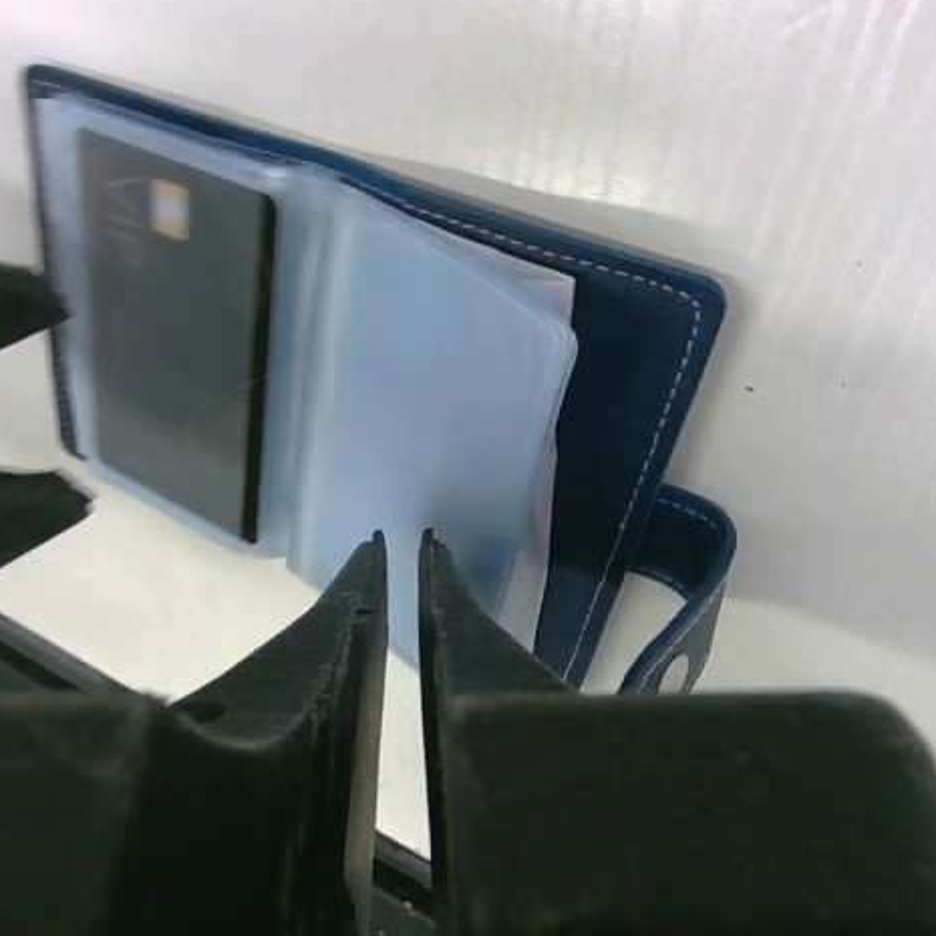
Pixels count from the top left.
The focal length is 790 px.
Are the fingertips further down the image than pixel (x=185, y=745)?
No.
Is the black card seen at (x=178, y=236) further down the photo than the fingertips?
No.
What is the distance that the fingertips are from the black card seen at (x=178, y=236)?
8.0 centimeters.
